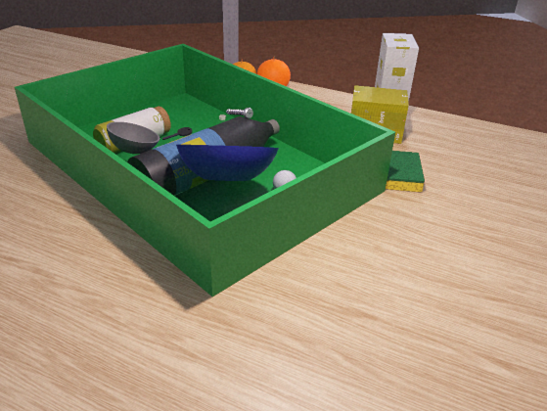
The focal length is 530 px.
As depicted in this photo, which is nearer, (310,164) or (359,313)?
(359,313)

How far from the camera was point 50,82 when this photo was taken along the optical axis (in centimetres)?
104.2

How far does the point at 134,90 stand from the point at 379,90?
542mm

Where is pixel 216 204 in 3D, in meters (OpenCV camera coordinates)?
(-0.098, -0.003, 0.908)

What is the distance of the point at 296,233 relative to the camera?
810 millimetres

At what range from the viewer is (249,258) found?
751 millimetres

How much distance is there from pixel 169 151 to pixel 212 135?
0.090 metres

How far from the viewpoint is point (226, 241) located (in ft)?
2.284

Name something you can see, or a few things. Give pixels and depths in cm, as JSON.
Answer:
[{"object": "bowl", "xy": [131, 134], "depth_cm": 93.0}, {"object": "sponge", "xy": [405, 172], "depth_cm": 96.8}, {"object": "box", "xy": [382, 108], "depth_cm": 107.6}]

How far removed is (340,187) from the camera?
2.767 feet

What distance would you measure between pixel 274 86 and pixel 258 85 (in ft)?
0.155

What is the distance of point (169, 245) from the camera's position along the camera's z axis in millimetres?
765

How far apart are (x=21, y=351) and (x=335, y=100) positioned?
907mm

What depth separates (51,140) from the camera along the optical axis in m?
0.967

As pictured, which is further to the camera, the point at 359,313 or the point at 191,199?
the point at 191,199

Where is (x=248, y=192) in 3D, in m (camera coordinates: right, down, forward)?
(-0.045, -0.024, 0.941)

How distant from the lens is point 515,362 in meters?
0.655

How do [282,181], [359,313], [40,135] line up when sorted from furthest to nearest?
[40,135] > [282,181] > [359,313]
